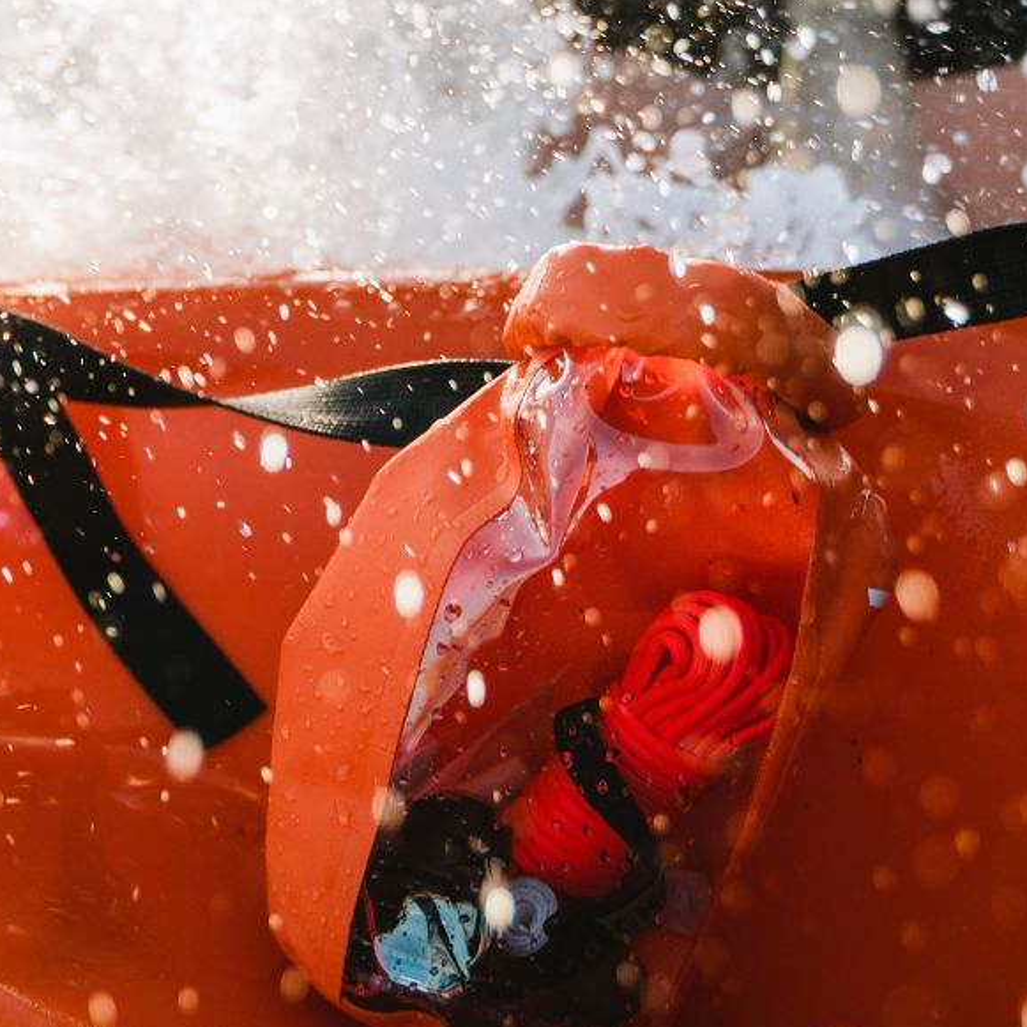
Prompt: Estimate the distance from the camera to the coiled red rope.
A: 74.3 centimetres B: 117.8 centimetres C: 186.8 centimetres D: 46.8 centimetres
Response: A

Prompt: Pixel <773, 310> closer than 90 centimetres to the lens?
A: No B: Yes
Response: B

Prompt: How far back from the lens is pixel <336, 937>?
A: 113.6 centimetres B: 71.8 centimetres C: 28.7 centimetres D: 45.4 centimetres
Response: B

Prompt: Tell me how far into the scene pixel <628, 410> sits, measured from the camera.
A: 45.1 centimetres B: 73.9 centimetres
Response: B

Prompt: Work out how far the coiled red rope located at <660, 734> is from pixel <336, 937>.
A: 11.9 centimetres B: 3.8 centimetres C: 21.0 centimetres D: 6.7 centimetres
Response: A

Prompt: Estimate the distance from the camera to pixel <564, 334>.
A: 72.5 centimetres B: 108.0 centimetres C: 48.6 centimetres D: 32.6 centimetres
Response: A

